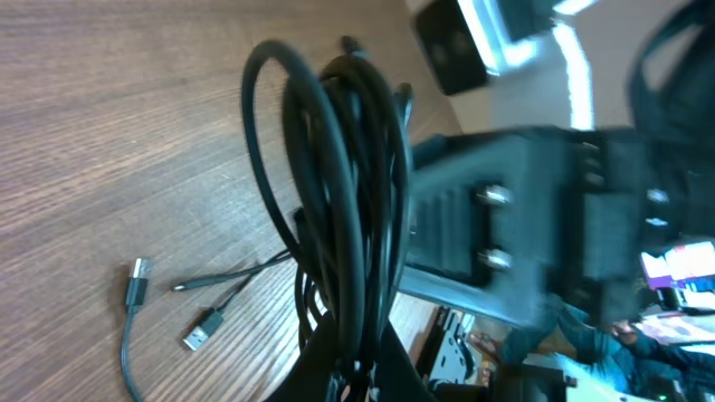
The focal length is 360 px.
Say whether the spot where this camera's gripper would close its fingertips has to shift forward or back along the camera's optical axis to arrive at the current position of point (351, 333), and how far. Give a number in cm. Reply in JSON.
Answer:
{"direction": "back", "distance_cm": 1.8}

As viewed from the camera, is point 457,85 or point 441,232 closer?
point 441,232

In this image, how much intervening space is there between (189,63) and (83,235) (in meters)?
0.168

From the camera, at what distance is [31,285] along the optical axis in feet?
0.652

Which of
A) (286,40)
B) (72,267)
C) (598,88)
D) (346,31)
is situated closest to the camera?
(72,267)

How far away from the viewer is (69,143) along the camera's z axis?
0.229m

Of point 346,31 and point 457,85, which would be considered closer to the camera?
point 457,85

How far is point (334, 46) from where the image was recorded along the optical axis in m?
0.490

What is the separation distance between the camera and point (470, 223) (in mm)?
118

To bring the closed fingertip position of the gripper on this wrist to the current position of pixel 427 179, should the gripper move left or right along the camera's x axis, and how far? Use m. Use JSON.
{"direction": "right", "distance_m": 0.023}

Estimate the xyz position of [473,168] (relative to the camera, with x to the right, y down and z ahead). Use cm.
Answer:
(3.6, -1.1, 11.5)

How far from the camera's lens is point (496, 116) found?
2.454ft

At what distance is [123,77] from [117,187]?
8.5 cm

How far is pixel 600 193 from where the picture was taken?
0.112m

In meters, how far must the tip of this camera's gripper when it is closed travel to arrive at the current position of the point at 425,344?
0.421

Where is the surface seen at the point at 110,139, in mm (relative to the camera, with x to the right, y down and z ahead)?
(-172, -44, 248)

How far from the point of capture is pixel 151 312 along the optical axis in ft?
0.790

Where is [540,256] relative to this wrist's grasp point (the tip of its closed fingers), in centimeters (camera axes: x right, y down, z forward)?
(6.0, -1.6, 2.3)

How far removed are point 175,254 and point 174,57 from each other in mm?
165

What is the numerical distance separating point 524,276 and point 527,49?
0.275 feet

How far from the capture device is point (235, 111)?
33.6 cm

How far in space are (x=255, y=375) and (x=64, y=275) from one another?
5.96 inches

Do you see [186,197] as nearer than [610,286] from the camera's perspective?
No

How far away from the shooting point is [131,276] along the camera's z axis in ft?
0.779

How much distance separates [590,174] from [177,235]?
0.853ft

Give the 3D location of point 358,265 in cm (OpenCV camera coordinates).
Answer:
(0.0, 1.3, 7.7)

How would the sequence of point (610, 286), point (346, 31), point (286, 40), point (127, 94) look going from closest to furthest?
point (610, 286) → point (127, 94) → point (286, 40) → point (346, 31)
